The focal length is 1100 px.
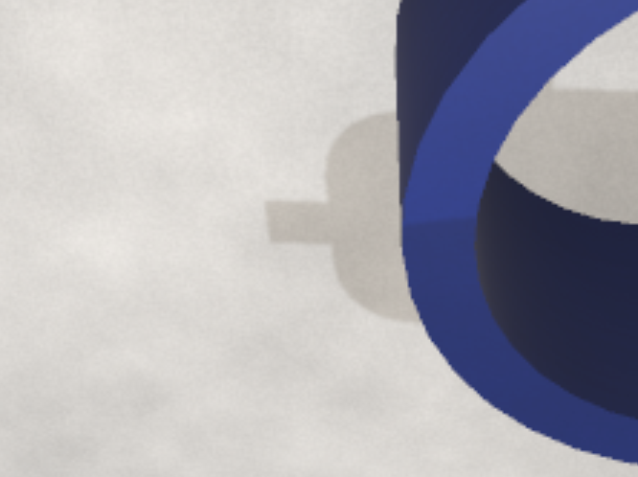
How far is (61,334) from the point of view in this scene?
22.6 centimetres

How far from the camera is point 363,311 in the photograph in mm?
219

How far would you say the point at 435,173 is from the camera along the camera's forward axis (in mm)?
138

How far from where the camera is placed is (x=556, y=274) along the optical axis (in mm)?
183

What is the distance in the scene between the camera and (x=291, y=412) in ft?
0.783
